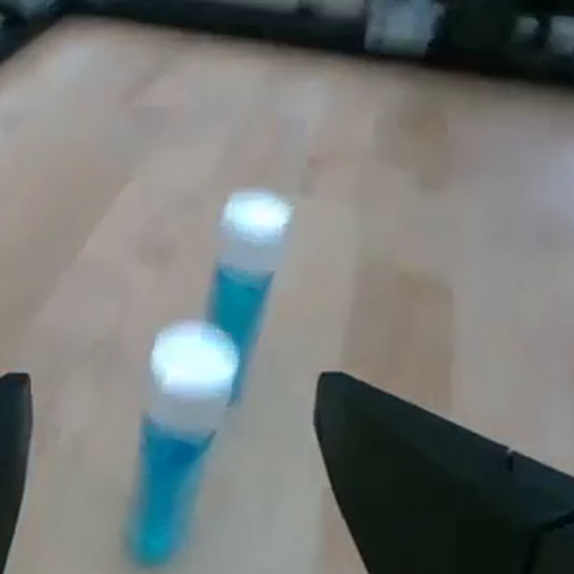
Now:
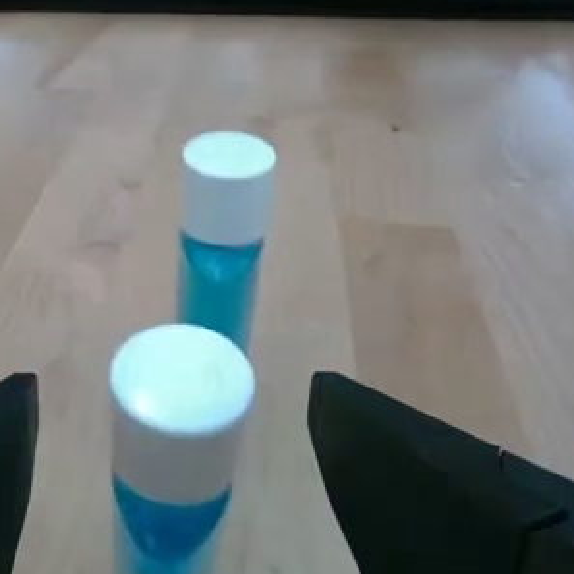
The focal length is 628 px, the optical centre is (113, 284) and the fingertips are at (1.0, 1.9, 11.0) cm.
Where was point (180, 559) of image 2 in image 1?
[179, 467]
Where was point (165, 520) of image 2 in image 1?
[172, 443]
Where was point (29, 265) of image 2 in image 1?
[97, 259]
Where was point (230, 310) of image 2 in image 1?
[243, 321]
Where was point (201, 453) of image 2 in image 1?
[196, 410]
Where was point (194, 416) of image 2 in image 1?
[195, 387]
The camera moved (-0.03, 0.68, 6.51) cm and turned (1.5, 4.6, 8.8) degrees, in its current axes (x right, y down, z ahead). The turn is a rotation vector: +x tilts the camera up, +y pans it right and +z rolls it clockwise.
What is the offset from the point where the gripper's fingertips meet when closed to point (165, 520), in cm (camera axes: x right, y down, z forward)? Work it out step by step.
Same point in image 1: (172, 443)
Lens distortion: small
Corrected for the turn = (172, 443) rotated by (-1.5, -4.6, -8.8) degrees = (147, 452)
Parallax in y = 452 − 520 = -68 px
Pixels from centre = 452 − 284 = 168 px
Depth = (focal length × move down − pixels from centre × move ahead) ÷ parallax = (628 × 0.68 − 168 × 6.51) ÷ (-68) = (427.04 − 1093.68) ÷ (-68) = -666.64 ÷ (-68) = 9.8 cm
Right of the camera = (x − centre x) × depth ÷ focal length = (165 − 113) × 9.8 ÷ 628 = 0.8 cm
Down from the camera = (y − centre y) × depth ÷ focal length = (520 − 284) × 9.8 ÷ 628 = 3.7 cm
From the fingertips = (right, down, depth) − fingertips = (0.8, 3.7, 9.8) − (1.0, 1.9, 11.0) = (-0.2, 1.8, -1.2) cm
Would the fingertips close on that exact spot? maybe
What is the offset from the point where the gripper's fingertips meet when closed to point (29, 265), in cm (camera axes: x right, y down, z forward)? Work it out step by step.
Same point in image 1: (97, 259)
Lens distortion: small
Corrected for the turn = (97, 259) rotated by (-1.5, -4.6, -8.8) degrees = (44, 282)
Parallax in y = 282 − 265 = 17 px
Pixels from centre = 282 − 284 = -2 px
Depth = (focal length × move down − pixels from centre × move ahead) ÷ parallax = (628 × 0.68 − (-2) × 6.51) ÷ 17 = (427.04 − (-13.02)) ÷ 17 = 440.06 ÷ 17 = 25.9 cm
Right of the camera = (x − centre x) × depth ÷ focal length = (29 − 113) × 25.9 ÷ 628 = -3.5 cm
Down from the camera = (y − centre y) × depth ÷ focal length = (265 − 284) × 25.9 ÷ 628 = -0.8 cm
From the fingertips = (right, down, depth) − fingertips = (-3.5, -0.8, 25.9) − (1.0, 1.9, 11.0) = (-4.5, -2.7, 14.9) cm
Would the fingertips close on that exact spot? no
